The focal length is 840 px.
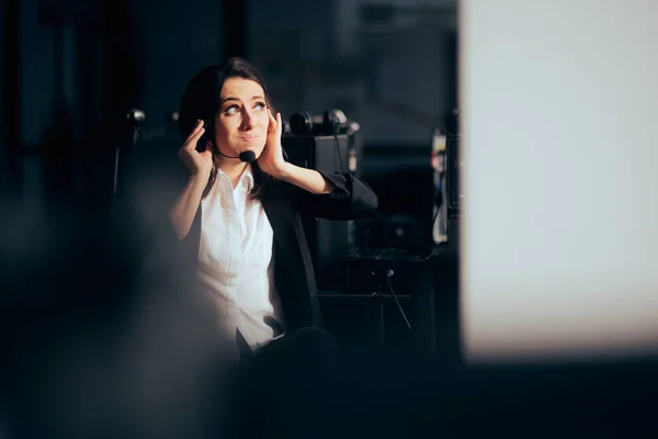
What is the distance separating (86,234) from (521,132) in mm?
2010

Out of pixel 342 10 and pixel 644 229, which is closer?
pixel 644 229

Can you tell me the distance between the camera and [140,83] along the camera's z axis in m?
4.18

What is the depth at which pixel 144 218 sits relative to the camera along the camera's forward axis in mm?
2082

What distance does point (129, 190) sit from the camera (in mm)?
2125

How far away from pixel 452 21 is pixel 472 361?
10.6 ft

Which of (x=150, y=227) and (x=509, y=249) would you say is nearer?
(x=150, y=227)

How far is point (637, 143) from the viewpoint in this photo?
2.49 meters

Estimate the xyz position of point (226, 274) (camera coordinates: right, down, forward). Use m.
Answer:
(-0.25, 0.13, 2.04)

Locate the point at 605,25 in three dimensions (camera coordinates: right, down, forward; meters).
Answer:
(0.82, -0.57, 2.49)

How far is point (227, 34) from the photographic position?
4.43 metres

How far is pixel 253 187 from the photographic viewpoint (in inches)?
82.5

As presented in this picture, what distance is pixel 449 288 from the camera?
8.34ft

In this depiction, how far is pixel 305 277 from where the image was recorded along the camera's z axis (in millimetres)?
2107

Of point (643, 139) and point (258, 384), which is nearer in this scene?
point (258, 384)

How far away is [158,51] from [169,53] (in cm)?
6

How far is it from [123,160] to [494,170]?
1.10m

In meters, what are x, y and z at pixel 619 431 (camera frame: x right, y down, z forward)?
(0.85, 0.62, 2.47)

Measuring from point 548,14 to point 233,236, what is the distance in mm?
1177

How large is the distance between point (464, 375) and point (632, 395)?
52 centimetres

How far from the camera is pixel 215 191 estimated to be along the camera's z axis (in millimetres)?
2076

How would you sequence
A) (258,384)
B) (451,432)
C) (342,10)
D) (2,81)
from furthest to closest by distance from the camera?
(342,10)
(2,81)
(451,432)
(258,384)

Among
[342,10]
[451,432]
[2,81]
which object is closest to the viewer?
[451,432]
